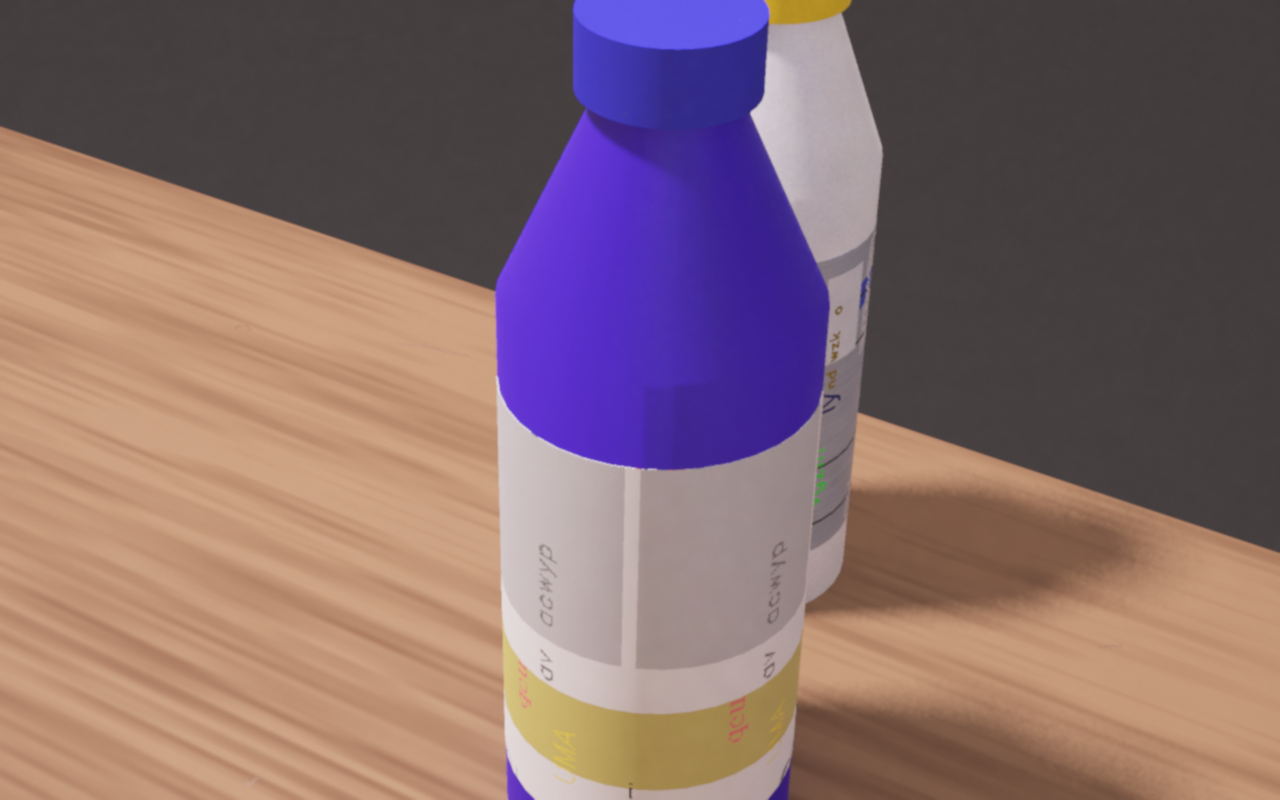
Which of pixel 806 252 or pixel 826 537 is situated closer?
pixel 806 252

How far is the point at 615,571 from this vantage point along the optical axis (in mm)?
329

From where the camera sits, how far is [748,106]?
30.1cm

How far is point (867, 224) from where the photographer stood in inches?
15.68

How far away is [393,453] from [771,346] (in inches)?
7.71

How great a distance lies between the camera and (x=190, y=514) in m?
0.466

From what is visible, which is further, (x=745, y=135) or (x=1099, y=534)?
(x=1099, y=534)

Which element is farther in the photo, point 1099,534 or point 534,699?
point 1099,534

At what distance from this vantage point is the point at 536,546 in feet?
1.102

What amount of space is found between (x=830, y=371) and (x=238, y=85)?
223.8 cm

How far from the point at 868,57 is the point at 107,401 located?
224.2 centimetres

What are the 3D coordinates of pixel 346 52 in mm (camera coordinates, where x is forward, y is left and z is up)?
(2633, 391, 463)

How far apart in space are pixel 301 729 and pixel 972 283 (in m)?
1.814

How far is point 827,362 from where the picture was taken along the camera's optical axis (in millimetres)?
408

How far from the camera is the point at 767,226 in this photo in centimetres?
31.1

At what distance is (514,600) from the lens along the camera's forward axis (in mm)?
351

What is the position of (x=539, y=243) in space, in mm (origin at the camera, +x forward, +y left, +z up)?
(316, 16, 25)
